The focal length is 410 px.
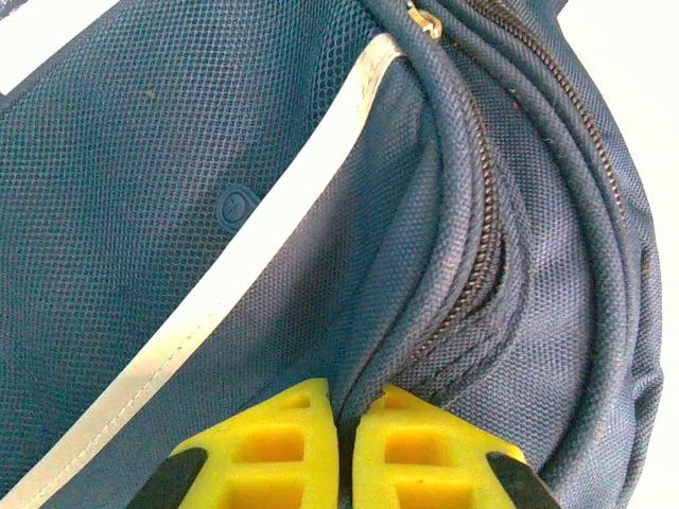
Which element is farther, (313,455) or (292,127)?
(292,127)

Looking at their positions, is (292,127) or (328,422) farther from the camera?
(292,127)

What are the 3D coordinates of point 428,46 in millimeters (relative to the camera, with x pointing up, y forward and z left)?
(42, 83, -18)

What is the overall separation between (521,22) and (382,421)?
0.089 meters

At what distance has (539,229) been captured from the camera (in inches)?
3.70

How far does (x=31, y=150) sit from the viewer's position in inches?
4.95

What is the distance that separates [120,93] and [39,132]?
29mm

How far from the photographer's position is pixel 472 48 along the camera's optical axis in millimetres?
95

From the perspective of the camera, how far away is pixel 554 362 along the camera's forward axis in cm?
9.3

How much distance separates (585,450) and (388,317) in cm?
5.6

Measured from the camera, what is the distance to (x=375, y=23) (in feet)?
0.303

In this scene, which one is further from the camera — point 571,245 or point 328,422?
point 571,245

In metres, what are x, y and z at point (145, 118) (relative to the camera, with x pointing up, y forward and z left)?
(0.040, 0.121, 0.057)

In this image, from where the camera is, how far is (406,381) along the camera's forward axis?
87 millimetres

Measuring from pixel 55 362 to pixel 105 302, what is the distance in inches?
0.92

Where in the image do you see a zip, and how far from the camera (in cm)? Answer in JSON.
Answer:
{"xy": [483, 200], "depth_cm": 8.1}

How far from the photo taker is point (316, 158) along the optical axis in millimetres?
102

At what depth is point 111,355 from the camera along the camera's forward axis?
121mm
